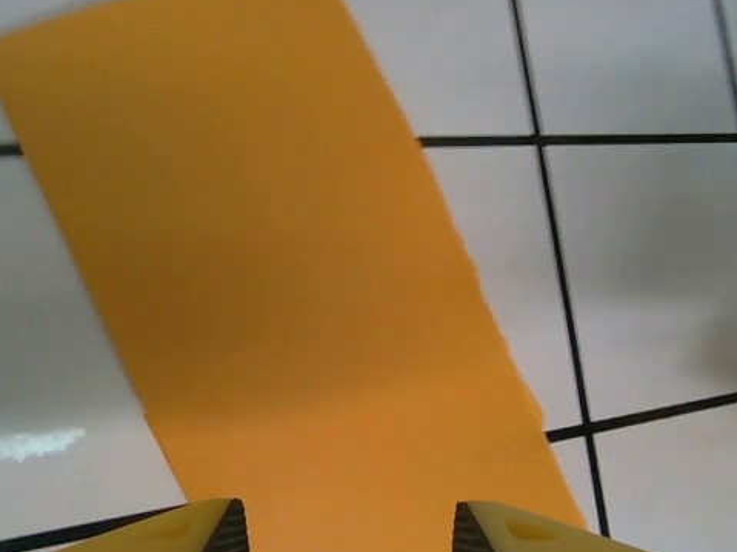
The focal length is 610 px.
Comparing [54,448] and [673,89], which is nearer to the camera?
[54,448]

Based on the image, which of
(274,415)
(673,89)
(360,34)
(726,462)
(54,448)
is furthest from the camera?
(673,89)

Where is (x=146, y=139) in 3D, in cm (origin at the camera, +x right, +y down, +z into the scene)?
(-6.2, -3.8, 16.9)

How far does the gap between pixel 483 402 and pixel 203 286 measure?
9.3cm

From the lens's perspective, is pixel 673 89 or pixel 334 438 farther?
pixel 673 89

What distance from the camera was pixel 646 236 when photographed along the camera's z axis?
0.742ft

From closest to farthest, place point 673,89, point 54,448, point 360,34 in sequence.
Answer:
point 54,448
point 360,34
point 673,89

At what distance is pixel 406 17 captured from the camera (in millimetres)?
206

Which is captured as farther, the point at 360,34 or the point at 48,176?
the point at 360,34

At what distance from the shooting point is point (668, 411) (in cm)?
21.7

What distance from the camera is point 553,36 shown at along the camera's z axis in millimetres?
227

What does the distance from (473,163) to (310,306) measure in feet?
0.245

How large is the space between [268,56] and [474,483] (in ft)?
0.476

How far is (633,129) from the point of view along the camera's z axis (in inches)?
9.16

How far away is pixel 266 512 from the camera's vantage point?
163mm

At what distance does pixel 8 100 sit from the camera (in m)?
0.158

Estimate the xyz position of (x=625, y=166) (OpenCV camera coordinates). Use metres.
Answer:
(0.094, -0.040, 0.228)

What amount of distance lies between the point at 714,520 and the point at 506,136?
0.154 m

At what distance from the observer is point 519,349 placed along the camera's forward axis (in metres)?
0.199

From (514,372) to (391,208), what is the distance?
6.6cm

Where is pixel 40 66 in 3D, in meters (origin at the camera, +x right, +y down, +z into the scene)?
(-0.089, -0.057, 0.163)

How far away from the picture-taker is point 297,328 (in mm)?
175

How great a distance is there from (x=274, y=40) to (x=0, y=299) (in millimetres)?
108
